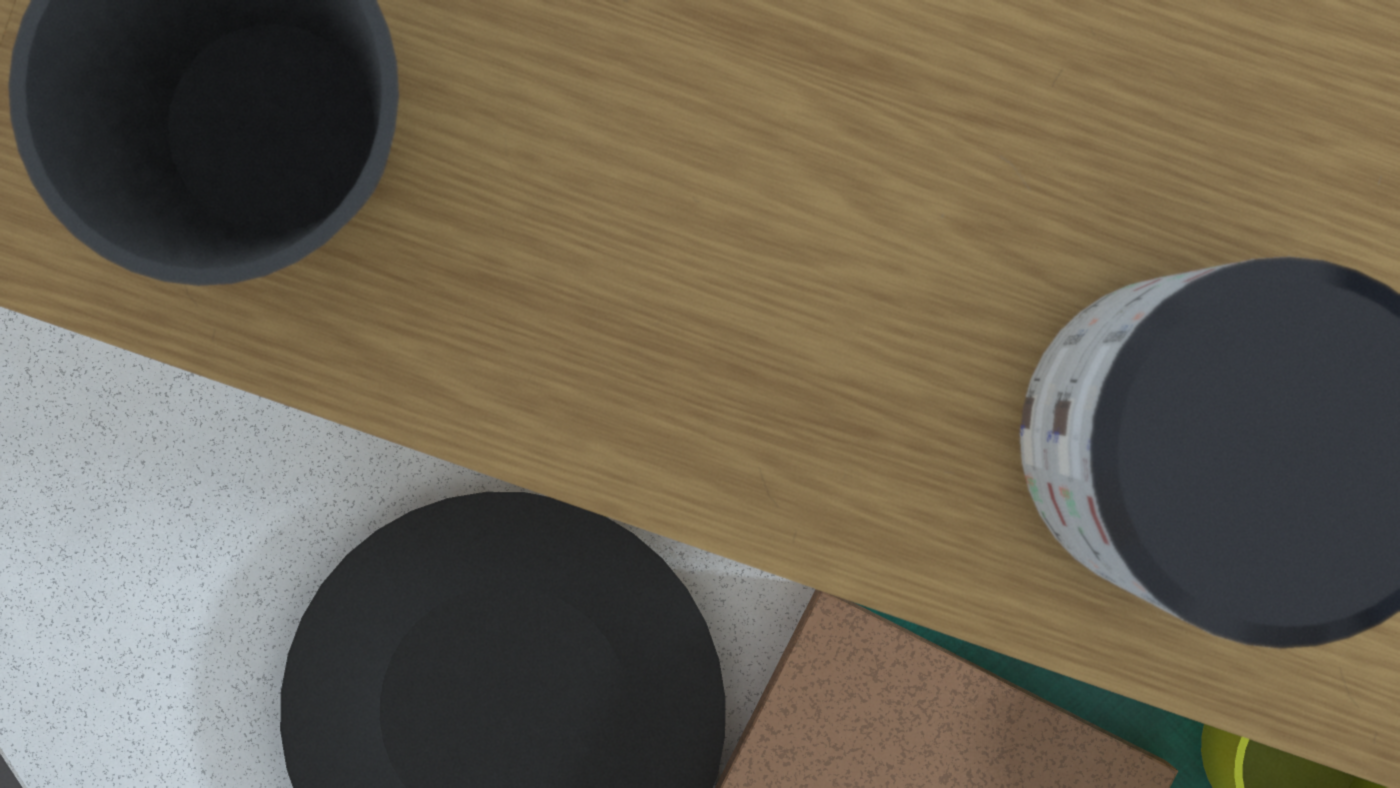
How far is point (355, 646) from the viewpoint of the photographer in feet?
3.980

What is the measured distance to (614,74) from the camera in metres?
0.630

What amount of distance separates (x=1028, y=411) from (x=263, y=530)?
0.657m

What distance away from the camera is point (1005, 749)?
119.2 centimetres

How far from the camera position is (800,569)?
63.1cm

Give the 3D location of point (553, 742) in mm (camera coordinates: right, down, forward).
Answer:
(-59, 140, 1220)

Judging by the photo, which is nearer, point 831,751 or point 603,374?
point 603,374

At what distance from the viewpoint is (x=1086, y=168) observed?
63.0 cm

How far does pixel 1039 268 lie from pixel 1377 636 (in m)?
0.104

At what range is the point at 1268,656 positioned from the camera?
63.1cm

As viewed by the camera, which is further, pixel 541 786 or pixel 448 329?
pixel 541 786

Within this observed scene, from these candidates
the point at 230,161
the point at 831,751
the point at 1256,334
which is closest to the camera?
the point at 1256,334

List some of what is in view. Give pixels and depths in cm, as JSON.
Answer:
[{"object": "cup", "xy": [204, 127], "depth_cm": 62.7}]

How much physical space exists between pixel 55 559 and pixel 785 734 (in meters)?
0.302

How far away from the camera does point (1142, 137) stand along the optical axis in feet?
2.068

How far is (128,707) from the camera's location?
1.224 m

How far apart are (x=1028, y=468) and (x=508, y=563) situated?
2.029ft

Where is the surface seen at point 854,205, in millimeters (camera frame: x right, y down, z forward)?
(32, -39, 631)
